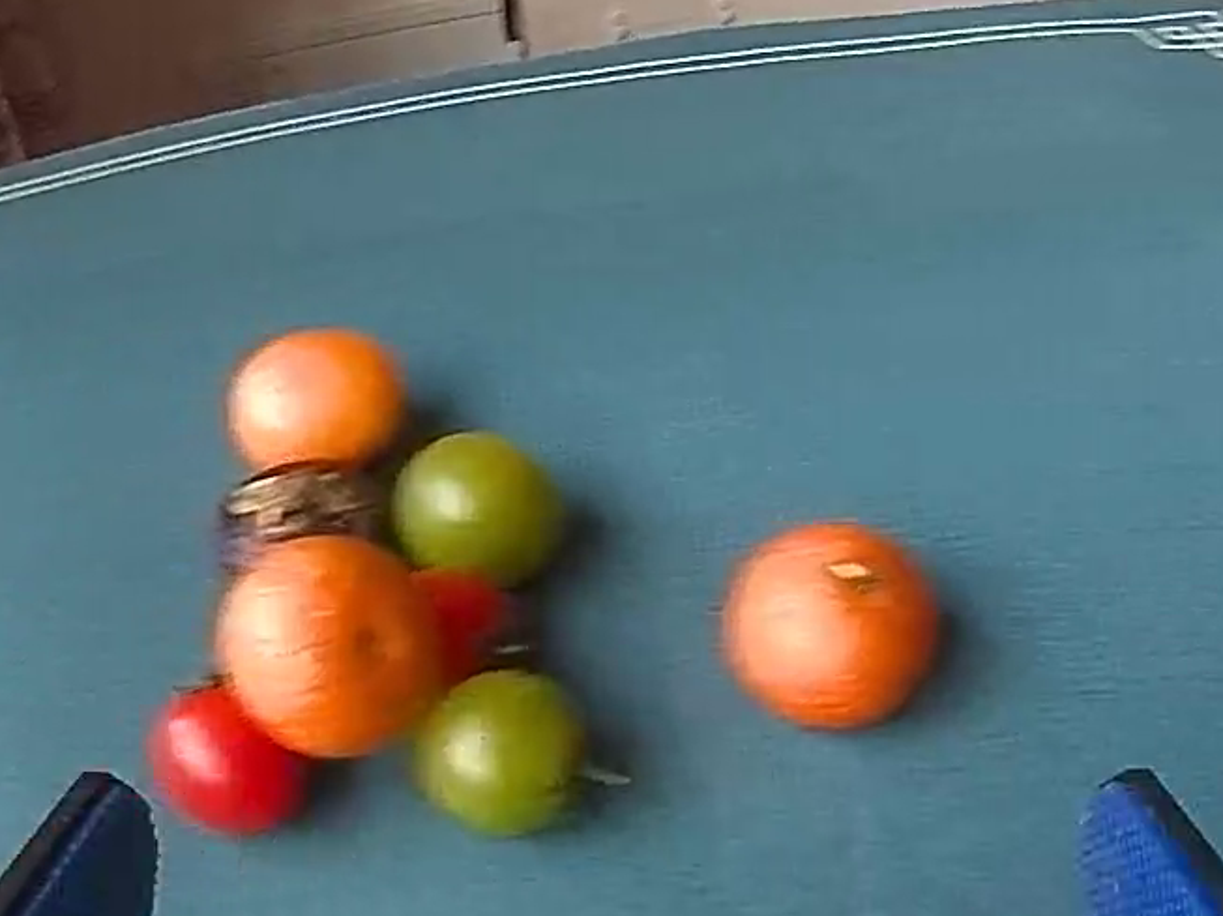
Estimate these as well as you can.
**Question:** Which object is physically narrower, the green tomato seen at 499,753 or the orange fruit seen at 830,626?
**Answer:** green tomato

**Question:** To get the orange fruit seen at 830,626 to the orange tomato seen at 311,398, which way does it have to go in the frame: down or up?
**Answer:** up

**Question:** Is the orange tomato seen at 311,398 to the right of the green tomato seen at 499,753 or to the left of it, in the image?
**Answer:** left

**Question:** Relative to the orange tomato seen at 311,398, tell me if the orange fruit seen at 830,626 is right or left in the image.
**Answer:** right

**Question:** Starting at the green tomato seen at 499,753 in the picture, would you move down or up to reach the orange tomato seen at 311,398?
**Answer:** up

